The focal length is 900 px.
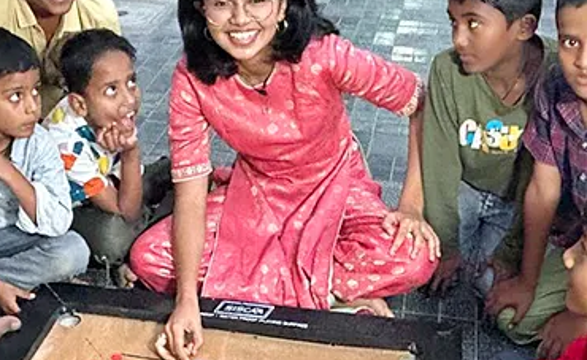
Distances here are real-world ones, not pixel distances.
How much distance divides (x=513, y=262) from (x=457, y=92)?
57 centimetres

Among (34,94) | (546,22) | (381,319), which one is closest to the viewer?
(381,319)

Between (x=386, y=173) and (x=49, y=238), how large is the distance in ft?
4.74

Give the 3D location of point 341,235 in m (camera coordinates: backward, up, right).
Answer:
(-2.76, -0.17, 0.15)

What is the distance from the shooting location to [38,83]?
2.70 m

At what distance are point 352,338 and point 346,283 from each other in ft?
2.07

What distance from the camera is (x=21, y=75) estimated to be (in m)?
2.39

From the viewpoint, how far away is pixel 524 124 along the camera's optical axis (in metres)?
2.71

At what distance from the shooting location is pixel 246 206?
2.72m

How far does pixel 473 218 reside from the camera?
9.90ft

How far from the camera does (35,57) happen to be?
8.16 ft

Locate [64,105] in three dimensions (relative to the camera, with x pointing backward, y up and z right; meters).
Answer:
(-2.79, 0.24, -0.72)

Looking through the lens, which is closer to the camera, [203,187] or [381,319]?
[381,319]

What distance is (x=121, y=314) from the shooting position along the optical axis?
83.5 inches

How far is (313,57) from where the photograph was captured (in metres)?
2.46

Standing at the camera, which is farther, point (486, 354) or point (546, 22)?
point (546, 22)

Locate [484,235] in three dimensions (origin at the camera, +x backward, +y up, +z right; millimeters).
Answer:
(-2986, -182, 621)

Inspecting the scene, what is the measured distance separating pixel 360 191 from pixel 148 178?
0.80 m

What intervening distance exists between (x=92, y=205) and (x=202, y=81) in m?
0.67

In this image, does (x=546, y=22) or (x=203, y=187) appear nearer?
(x=203, y=187)

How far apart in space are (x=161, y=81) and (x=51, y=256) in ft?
6.18

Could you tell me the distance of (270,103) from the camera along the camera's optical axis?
252 cm

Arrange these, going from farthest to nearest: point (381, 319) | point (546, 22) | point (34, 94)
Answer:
1. point (546, 22)
2. point (34, 94)
3. point (381, 319)
